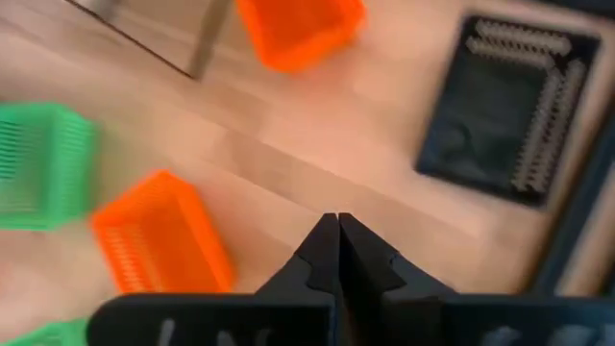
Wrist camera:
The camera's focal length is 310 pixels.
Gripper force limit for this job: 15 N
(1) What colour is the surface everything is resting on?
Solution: Light wood brown
(2) Determine the distance from the orange basket @ (164,235) to the surface at (533,209). Answer in centimeters.
Solution: 41.7 cm
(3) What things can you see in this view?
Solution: I can see orange and green baskets, a flat black item with rows of light marks, and part of a black gripper on a wooden surface.
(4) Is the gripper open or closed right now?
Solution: The gripper looks closed, with its fingers meeting in the middle.
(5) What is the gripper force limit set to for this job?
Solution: The gripper force limit is set to 15 N.
(6) So how far away from us is the orange basket @ (164,235) in this picture? Answer in centimeters.
Solution: 38.4 cm
